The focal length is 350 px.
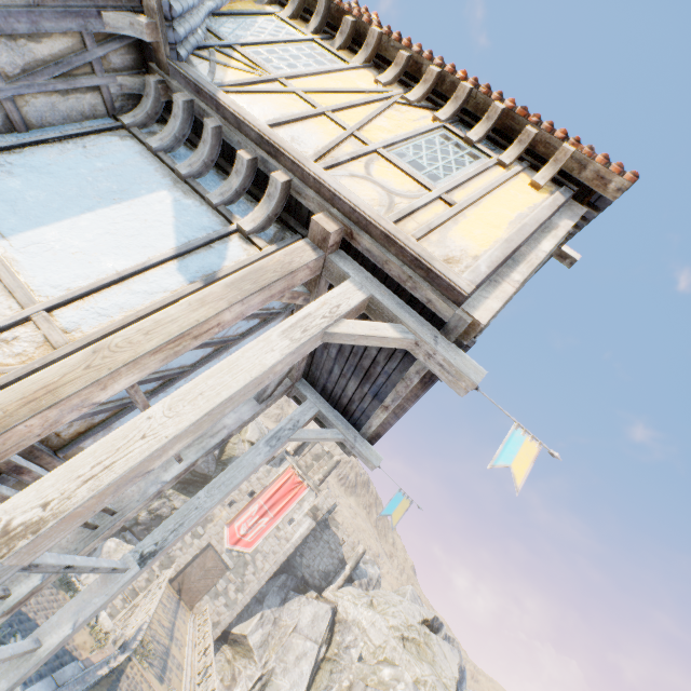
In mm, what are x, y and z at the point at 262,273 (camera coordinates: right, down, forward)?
(-706, -614, 2953)

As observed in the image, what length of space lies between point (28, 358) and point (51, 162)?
2.24 metres

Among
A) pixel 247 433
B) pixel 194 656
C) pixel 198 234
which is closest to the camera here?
pixel 198 234

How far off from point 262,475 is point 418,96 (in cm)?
3520

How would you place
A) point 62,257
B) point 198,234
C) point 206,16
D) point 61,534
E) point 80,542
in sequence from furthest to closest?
1. point 206,16
2. point 80,542
3. point 198,234
4. point 62,257
5. point 61,534

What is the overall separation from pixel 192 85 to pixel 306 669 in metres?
37.8

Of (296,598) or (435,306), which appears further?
(296,598)

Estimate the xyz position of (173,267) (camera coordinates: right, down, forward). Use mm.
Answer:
(-1501, -682, 3012)

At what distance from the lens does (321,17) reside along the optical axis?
201 inches

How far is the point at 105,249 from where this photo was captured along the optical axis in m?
2.94

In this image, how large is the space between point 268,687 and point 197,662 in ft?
40.4

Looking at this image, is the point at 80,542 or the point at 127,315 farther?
the point at 80,542

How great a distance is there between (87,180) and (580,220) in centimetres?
642

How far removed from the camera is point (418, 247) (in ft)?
9.63

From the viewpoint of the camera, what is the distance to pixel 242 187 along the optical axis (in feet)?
11.7

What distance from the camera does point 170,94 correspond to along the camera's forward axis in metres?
3.87

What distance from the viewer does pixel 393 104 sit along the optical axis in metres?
4.54

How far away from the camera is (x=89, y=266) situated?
9.24 feet

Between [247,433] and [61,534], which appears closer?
[61,534]

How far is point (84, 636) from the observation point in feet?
37.9

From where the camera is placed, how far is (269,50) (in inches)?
179

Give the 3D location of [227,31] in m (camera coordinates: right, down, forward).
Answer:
(-1.55, -4.12, 4.54)

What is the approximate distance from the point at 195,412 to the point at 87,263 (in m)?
1.71
